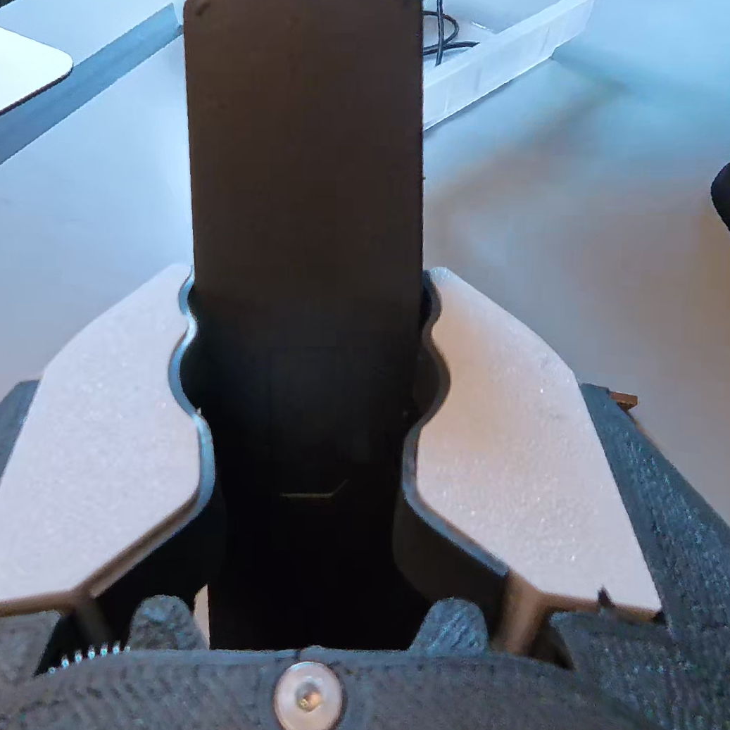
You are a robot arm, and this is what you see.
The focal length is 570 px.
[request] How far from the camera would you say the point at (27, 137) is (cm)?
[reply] 37.1
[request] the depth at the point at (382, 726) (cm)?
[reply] 5.2
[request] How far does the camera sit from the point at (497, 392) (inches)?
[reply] 3.7
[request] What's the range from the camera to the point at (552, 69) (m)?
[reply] 0.442
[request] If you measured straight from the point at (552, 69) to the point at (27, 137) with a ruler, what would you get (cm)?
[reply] 40.2
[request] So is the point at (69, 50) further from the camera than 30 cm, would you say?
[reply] Yes.
